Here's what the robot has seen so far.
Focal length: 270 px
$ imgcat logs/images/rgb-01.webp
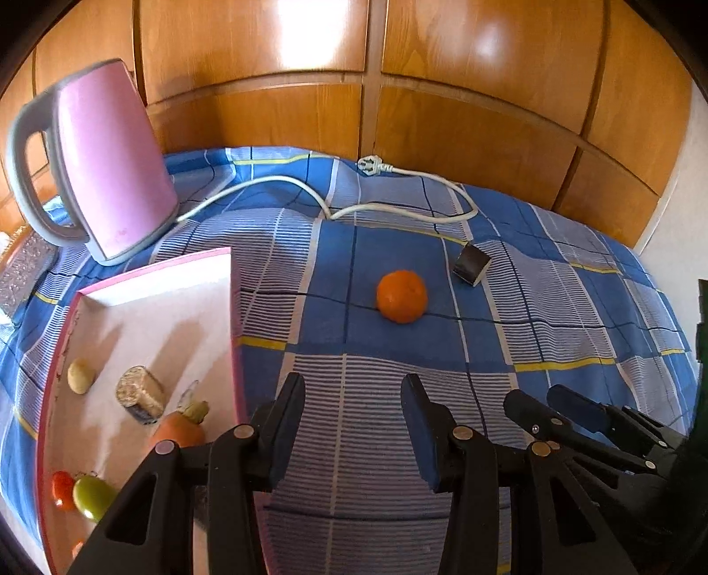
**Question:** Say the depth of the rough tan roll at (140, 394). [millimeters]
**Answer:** 122 mm.

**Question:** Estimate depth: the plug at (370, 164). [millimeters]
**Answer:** 369 mm.

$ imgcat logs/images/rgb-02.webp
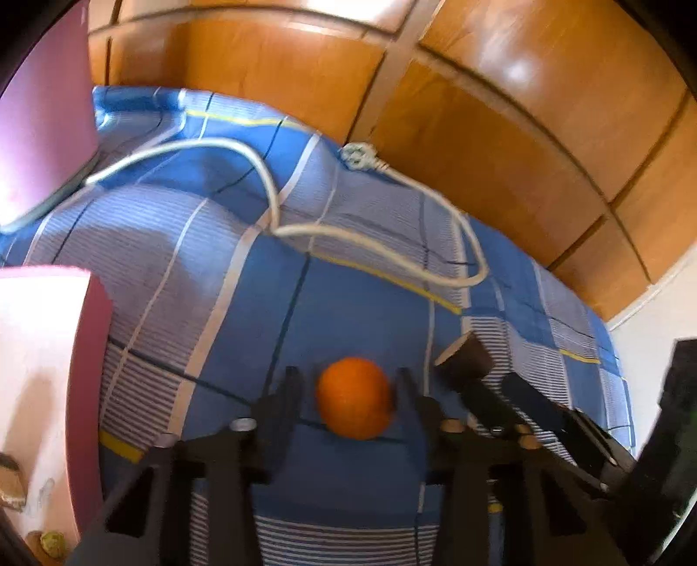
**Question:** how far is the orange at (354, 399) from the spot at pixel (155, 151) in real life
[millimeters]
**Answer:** 260 mm.

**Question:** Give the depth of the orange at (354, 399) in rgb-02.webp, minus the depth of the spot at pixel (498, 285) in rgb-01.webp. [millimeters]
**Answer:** -136 mm.

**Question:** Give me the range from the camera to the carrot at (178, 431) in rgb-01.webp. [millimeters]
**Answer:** 113 mm.

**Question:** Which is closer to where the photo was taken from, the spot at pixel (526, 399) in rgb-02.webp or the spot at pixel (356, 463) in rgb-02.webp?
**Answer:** The spot at pixel (356, 463) in rgb-02.webp.

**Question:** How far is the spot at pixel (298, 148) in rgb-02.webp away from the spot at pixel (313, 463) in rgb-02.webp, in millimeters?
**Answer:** 253 mm.

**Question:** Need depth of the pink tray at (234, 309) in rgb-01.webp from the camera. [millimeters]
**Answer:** 173 mm.

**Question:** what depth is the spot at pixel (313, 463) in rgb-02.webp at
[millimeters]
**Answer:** 113 mm.

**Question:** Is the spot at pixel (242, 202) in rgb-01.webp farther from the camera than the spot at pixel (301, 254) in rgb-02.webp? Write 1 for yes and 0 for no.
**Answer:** 1

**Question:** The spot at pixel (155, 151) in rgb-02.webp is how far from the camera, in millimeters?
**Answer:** 168 mm.

